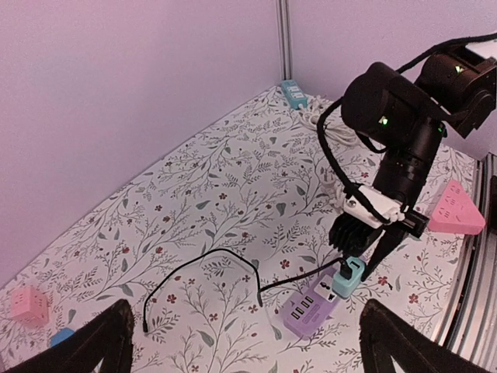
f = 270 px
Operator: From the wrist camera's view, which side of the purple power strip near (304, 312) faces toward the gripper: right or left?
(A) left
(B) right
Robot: A
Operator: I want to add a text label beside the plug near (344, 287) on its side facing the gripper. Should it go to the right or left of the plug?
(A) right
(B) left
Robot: B
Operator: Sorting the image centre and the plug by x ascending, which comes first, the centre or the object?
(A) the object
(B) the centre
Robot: B
